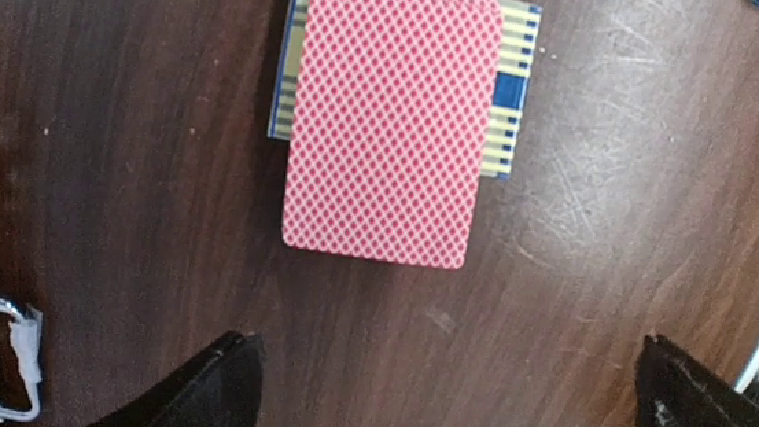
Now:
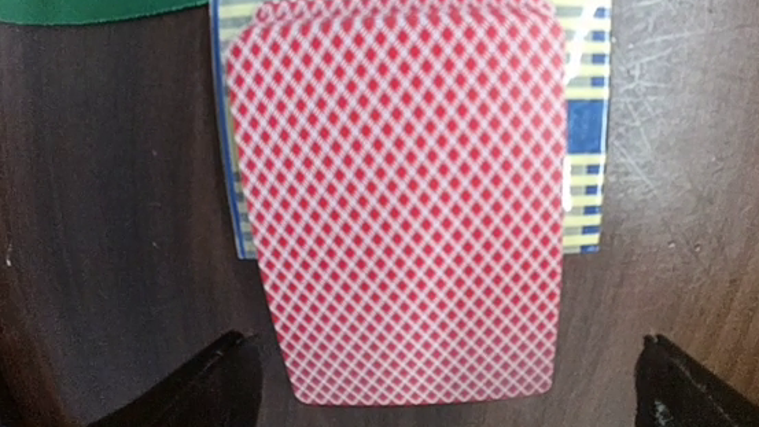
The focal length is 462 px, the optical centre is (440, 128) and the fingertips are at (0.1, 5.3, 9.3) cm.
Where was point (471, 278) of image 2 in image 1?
[416, 168]
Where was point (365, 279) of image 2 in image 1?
[351, 156]
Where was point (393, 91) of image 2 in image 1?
[396, 41]
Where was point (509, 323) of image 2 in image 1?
[435, 207]
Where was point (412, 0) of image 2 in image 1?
out of view
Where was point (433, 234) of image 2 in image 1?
[399, 133]
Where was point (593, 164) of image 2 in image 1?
[512, 116]
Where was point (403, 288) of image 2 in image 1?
[372, 167]
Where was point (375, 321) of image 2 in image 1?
[349, 188]
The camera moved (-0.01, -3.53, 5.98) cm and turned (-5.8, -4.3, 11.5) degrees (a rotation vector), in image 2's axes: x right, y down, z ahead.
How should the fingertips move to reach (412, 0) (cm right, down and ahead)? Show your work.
In image 1: out of view, so can't triangulate
Estimated depth ≈ 9.2 cm
Right of the camera = (x - centre x) × depth / focal length = (412 - 440) × 9.2 / 462 = -0.6 cm
Down from the camera = (y - centre y) × depth / focal length = (0 - 128) × 9.2 / 462 = -2.5 cm
From the fingertips = (right, down, depth) - fingertips = (-0.6, -2.5, 9.2) - (0.1, 5.3, 9.3) = (-0.7, -7.8, -0.1) cm
Is that point where the fingertips would close? no
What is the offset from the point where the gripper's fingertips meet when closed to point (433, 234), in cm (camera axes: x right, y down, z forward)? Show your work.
In image 1: (399, 133)
Lens distortion: small
Without the rotation = (399, 133) rotated by (5.8, 4.3, -11.5) degrees = (431, 91)
Disparity in y = 91 - 234 = -143 px
Pixels from centre = 91 - 128 = -37 px
Depth = (focal length × move down - pixels from centre × move ahead) / disparity = (462 × (-3.53) - (-37) × 5.98) / (-143) = (-1630.86 - (-221.26)) / (-143) = -1409.6 / (-143) = 9.9 cm
Right of the camera = (x - centre x) × depth / focal length = (433 - 440) × 9.9 / 462 = -0.1 cm
Down from the camera = (y - centre y) × depth / focal length = (234 - 128) × 9.9 / 462 = 2.3 cm
From the fingertips = (right, down, depth) - fingertips = (-0.1, 2.3, 9.9) - (0.1, 5.3, 9.3) = (-0.2, -3.0, 0.6) cm
Is that point where the fingertips would close? no
